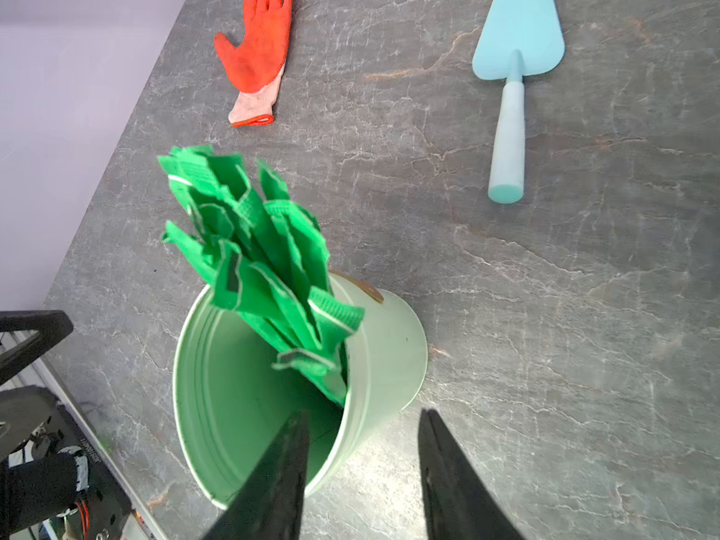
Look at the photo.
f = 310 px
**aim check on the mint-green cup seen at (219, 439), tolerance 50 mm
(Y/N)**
N.

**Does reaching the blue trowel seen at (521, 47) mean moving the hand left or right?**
right

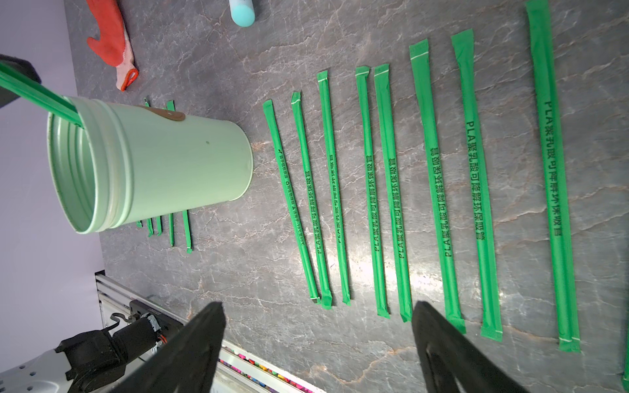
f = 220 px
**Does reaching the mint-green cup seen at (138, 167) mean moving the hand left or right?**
left

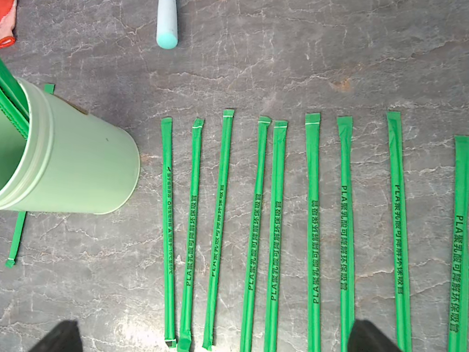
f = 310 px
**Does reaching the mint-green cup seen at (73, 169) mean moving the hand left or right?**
left

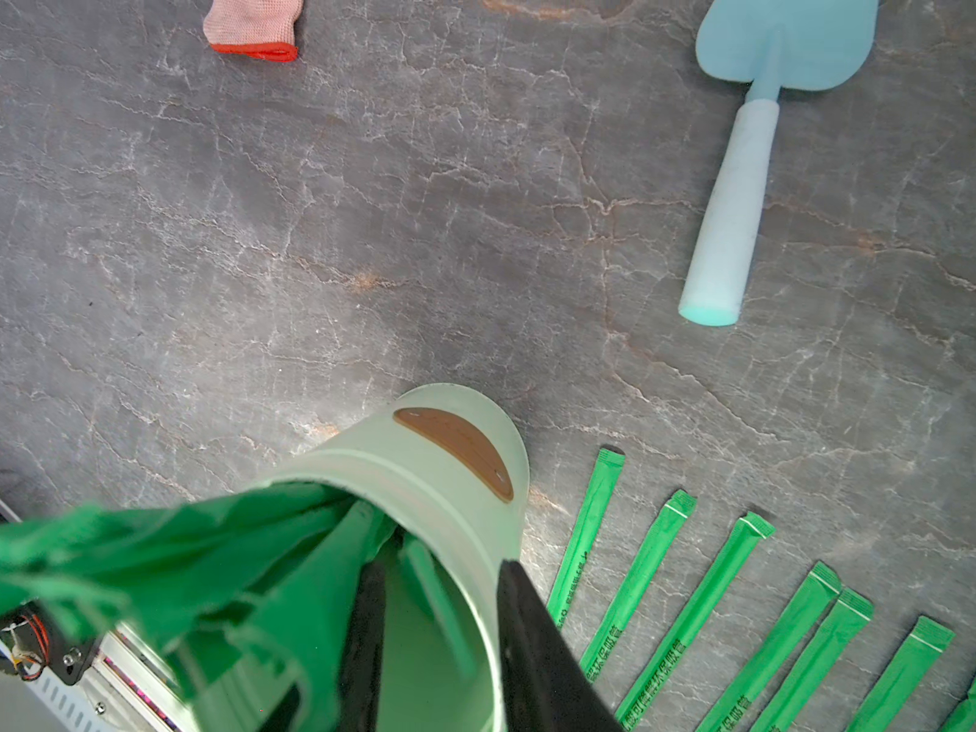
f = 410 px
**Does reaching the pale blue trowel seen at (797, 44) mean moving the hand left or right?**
right

